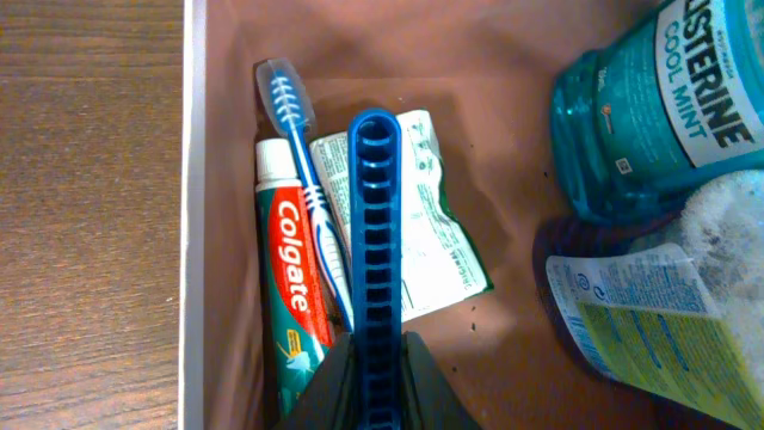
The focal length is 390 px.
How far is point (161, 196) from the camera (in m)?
0.183
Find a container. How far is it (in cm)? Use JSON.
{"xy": [460, 59], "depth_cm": 18.9}
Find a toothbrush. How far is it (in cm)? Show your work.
Pixel: (282, 90)
Edges: (272, 60), (348, 281)
Size in pixels = sqrt((348 - 272)^2 + (281 - 60)^2) = 234 px
Real size ≈ 10.4 cm
Depth = focal length * real size / size in pixels = 390 * 10.4 / 234 = 17.3 cm
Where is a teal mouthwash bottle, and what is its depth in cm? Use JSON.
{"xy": [657, 112], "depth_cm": 13.4}
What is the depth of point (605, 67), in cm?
16.0
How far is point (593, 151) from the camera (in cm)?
17.1
